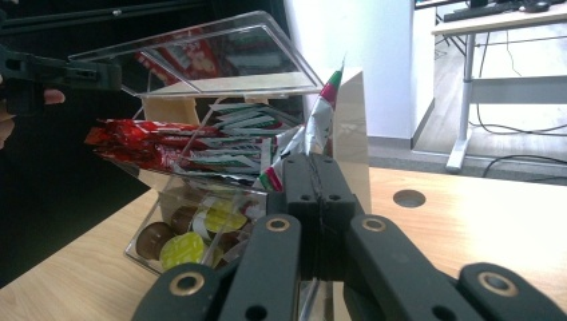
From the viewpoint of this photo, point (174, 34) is 20 cm away.
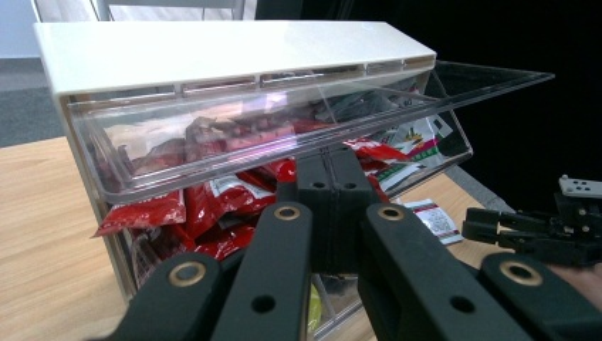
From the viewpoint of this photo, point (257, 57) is 18 cm away.
